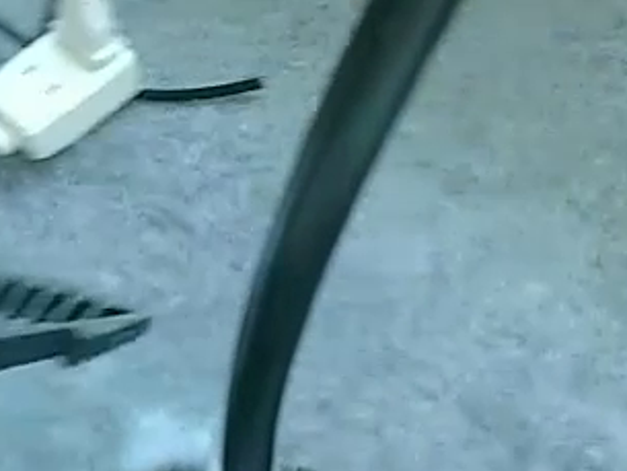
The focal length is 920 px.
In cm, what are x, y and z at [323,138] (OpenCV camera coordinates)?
(0.1, -0.9, 8.4)

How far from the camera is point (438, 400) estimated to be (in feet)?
0.876

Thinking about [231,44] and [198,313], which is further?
[231,44]

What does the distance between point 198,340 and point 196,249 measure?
3.4 cm

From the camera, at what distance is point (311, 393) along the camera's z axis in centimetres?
27.1

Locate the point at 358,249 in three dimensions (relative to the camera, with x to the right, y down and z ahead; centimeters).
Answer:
(1.5, 0.5, 29.9)

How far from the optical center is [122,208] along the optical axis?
0.316m

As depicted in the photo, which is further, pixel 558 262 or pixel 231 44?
pixel 231 44

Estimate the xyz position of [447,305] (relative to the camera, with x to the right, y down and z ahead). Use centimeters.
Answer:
(4.1, 2.2, 28.5)

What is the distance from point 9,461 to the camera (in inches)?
10.48

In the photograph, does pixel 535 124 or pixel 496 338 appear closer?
pixel 496 338

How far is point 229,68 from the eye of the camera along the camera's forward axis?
0.350 meters

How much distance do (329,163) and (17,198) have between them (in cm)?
25.9

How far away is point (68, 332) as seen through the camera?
15.5 cm

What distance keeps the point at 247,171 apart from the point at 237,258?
35 millimetres

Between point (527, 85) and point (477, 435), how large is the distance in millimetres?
135

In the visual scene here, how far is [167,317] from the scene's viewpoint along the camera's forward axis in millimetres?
290

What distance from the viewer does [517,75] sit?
1.106 ft

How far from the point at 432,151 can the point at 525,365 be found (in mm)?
85

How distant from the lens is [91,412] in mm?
273

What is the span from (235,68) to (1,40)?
0.312ft
